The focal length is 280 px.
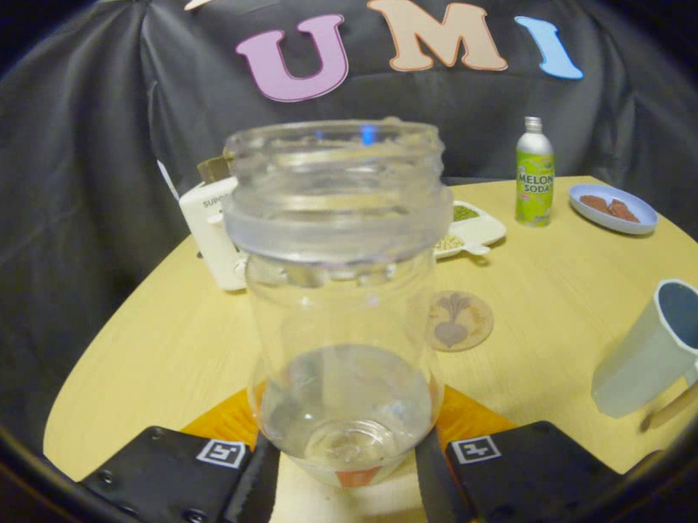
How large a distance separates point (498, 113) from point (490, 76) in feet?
0.435

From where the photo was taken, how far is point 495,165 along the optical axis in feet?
2.200

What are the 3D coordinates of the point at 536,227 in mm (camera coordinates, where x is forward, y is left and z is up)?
(379, -303, 65)

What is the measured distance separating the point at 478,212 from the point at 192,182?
0.798 m

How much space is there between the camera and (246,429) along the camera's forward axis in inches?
3.20

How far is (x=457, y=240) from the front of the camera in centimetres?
37.0

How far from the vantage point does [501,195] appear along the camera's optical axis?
0.519 metres

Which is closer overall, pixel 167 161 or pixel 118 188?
pixel 118 188

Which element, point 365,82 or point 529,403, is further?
point 365,82

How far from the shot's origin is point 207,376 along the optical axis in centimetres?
24.5

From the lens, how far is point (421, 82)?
56.3cm

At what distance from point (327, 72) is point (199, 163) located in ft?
1.568

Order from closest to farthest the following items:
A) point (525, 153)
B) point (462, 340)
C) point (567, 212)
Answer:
point (462, 340)
point (525, 153)
point (567, 212)

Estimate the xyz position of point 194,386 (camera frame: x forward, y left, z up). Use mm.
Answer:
(233, 163, -149)

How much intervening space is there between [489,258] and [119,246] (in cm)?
80.0

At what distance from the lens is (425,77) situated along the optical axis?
21.72 inches

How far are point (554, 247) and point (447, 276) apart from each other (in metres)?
0.181

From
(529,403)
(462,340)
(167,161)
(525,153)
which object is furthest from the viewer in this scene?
(167,161)

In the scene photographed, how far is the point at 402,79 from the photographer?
1.851 ft

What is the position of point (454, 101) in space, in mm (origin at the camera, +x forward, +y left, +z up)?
(584, -274, 484)

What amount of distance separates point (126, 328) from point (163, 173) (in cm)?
57.5

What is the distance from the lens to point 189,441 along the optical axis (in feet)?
0.200

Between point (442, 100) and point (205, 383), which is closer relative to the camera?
point (205, 383)
